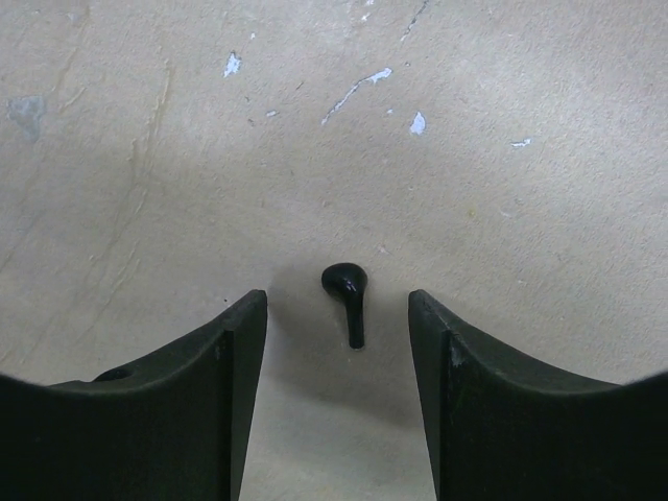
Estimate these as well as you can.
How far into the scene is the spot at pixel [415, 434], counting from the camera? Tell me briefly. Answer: Roughly 0.159 metres.
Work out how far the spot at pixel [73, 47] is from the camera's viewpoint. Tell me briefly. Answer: Roughly 0.154 metres from the viewpoint.
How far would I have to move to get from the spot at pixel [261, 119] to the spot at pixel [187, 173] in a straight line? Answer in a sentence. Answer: My estimate is 0.035 metres.
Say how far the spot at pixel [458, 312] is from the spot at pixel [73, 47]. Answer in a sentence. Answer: I get 0.177 metres.
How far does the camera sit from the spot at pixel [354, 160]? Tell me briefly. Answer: Estimated at 0.149 metres.
